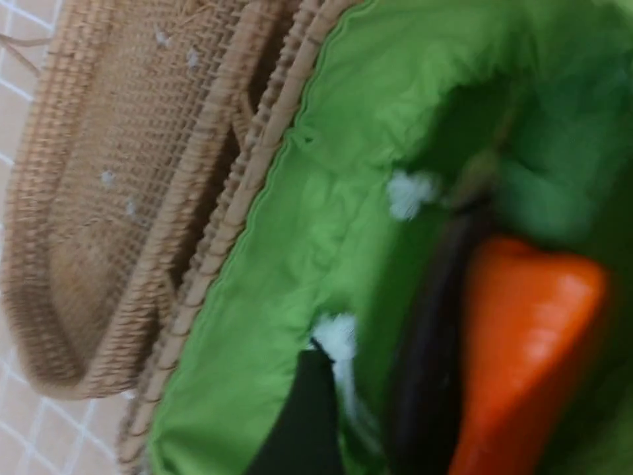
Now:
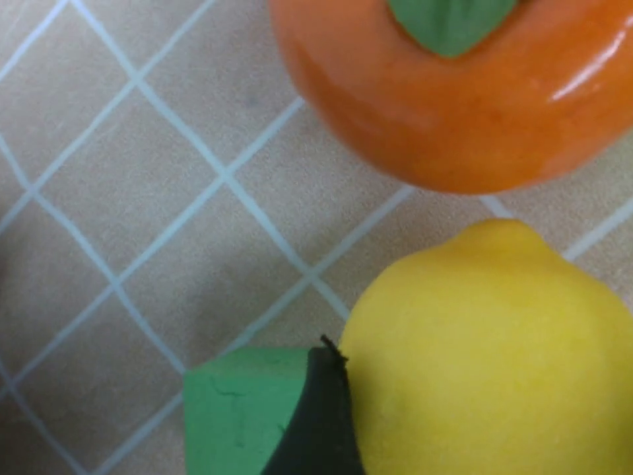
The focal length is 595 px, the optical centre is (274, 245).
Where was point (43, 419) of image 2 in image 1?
out of view
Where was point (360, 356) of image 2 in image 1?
moved
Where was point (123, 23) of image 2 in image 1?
out of view
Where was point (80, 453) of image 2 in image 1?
out of view
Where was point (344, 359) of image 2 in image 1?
on the gripper
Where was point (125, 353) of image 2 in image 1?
out of view
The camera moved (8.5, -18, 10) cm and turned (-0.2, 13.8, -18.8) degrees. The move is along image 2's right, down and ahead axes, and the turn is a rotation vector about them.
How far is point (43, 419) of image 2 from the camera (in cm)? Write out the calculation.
Match in image 1: out of view, so can't triangulate
Depth ~ 19.0 cm
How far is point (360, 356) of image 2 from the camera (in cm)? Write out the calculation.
Match in image 1: it moved, so can't triangulate
Depth ~ 10.8 cm
